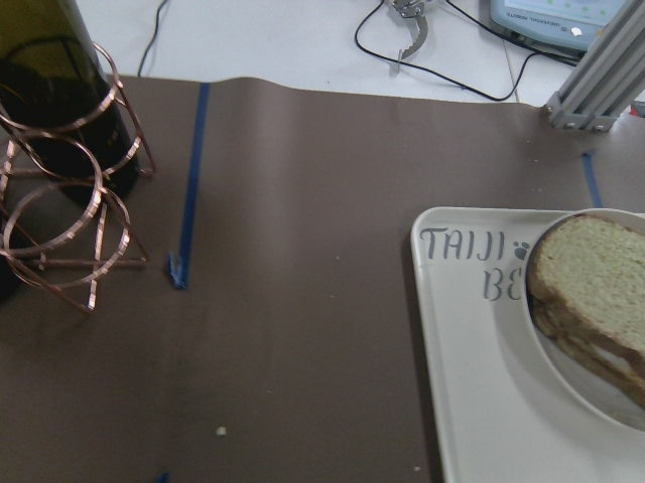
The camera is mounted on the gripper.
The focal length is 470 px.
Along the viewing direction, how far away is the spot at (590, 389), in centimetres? 38.2 centimetres
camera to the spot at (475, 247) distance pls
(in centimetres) 42.9 centimetres
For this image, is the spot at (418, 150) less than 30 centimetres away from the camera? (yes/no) no
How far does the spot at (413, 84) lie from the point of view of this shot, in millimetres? 636 millimetres
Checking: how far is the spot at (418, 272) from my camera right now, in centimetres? 40.5 centimetres
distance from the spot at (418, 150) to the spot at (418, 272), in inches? 5.4 inches
